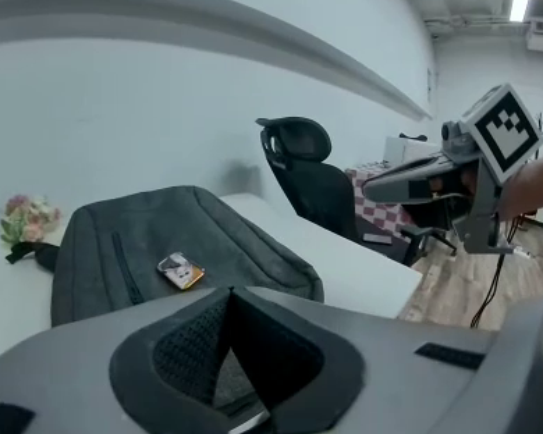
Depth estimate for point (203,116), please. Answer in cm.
76.7
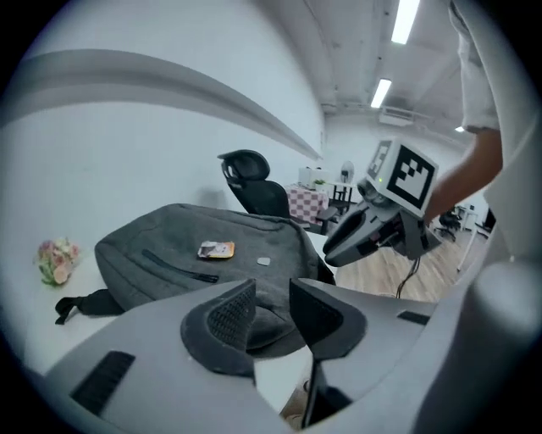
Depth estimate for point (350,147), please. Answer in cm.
355.7
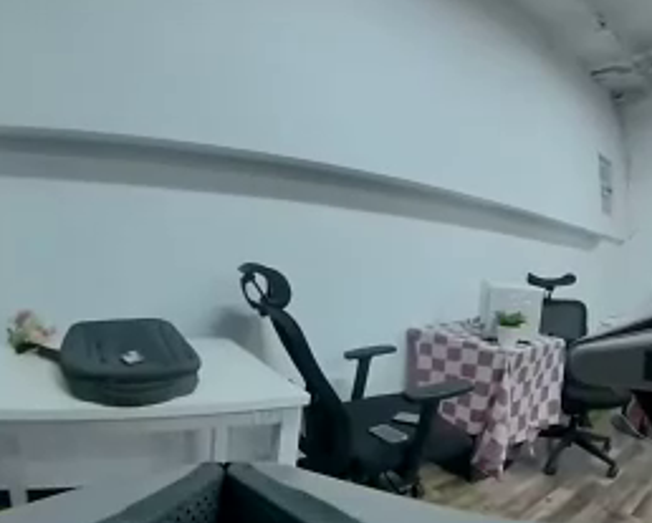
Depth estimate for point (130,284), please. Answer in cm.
133.7
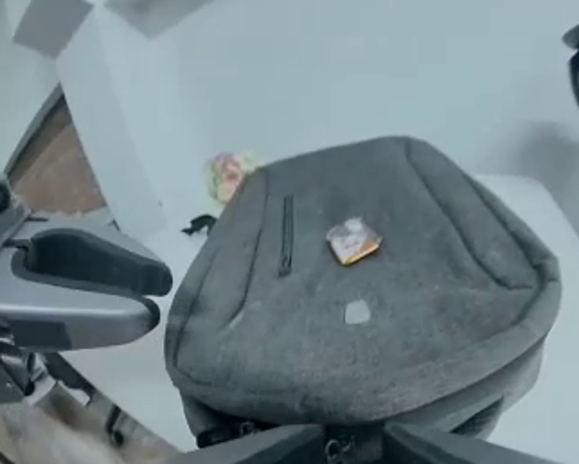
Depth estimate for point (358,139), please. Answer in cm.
78.3
